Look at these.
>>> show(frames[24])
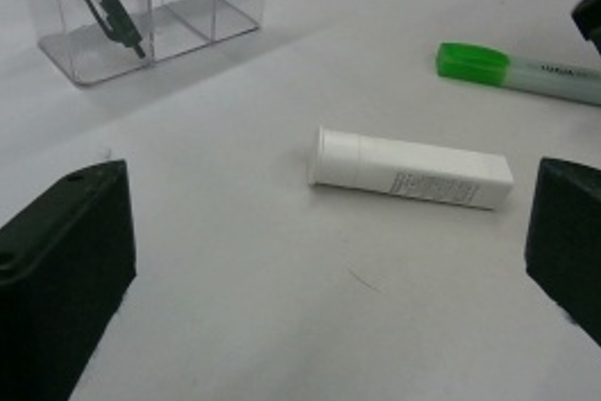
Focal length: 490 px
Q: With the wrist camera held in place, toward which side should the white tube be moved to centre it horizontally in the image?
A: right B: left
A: B: left
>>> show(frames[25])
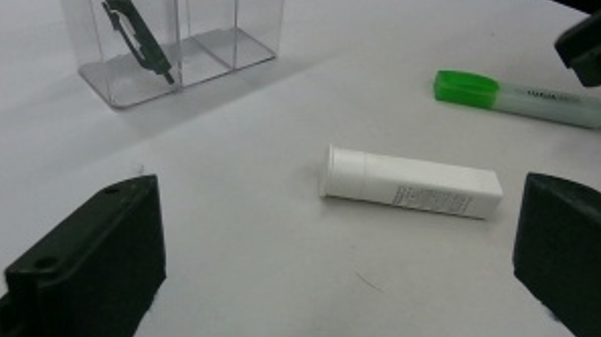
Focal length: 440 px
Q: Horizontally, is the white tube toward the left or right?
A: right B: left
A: A: right
